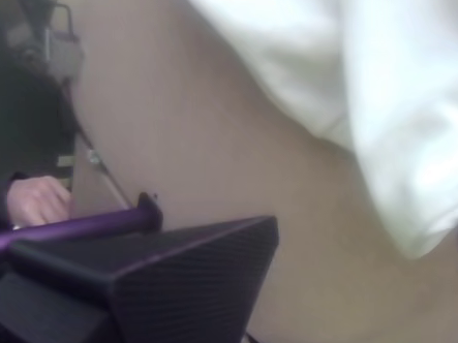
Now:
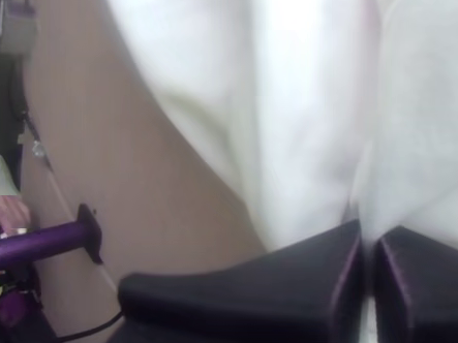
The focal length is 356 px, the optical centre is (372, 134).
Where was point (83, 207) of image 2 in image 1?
[143, 195]
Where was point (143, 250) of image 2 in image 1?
[206, 217]
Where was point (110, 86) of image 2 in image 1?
[169, 77]
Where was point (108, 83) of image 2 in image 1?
[167, 75]
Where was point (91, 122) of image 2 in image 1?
[151, 114]
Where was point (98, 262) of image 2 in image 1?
hidden
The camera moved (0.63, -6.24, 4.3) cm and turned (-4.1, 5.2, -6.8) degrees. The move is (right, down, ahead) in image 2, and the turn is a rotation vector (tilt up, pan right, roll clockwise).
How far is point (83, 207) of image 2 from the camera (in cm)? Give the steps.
Match in image 1: (143, 195)
Lens distortion: too large to triangulate
Depth by eye ≈ 27.1 cm
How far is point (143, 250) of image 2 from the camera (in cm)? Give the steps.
Match in image 1: (206, 217)
Lens distortion: too large to triangulate
Depth by eye ≈ 24.4 cm
